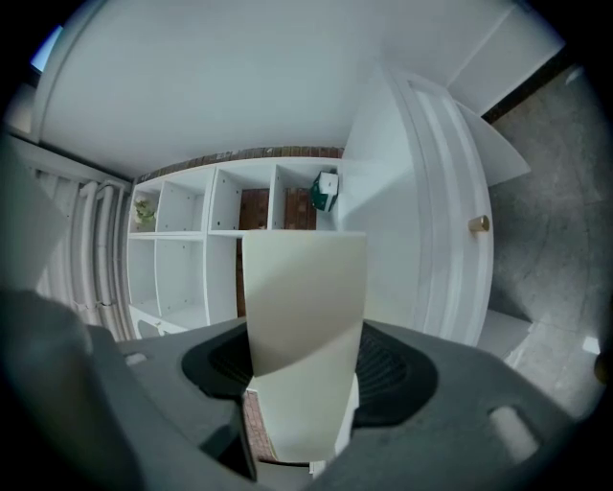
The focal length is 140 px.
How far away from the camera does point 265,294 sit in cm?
6.6

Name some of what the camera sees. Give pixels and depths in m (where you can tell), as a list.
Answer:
- board (305,308): 0.067 m
- white shelves (187,265): 0.731 m
- knob (477,223)

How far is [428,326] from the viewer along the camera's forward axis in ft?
0.365

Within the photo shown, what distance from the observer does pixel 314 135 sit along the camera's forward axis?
29.48 inches

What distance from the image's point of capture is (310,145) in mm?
839

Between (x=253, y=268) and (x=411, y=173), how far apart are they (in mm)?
183

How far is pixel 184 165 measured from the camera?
2.878 ft

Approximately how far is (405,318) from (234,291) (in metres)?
0.806

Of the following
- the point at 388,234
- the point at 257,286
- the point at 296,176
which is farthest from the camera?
the point at 296,176

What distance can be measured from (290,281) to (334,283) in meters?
0.021

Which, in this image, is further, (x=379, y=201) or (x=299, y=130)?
(x=299, y=130)

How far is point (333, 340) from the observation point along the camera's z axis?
6.8 cm

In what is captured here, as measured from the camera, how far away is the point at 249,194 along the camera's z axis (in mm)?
833

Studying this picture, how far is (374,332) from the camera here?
6.3 centimetres

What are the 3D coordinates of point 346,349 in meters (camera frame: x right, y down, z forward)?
(0.022, 0.057, 0.068)

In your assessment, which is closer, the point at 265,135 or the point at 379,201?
the point at 379,201

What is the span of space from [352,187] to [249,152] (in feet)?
2.822

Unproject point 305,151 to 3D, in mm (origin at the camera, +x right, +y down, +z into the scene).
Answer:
(-10, -611, 847)
